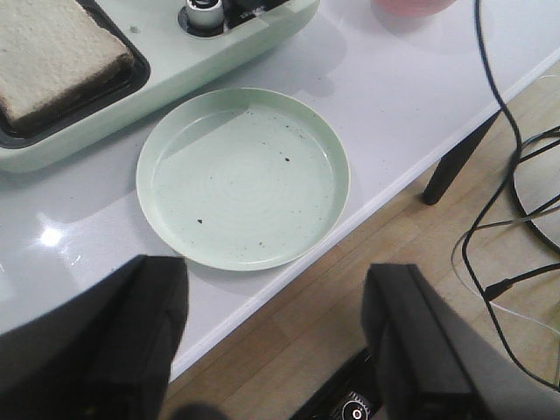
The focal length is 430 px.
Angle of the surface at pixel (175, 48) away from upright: 89°
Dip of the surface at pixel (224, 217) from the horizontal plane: 0°
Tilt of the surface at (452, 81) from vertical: 90°
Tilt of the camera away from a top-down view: 26°
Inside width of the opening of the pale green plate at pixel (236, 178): 17cm
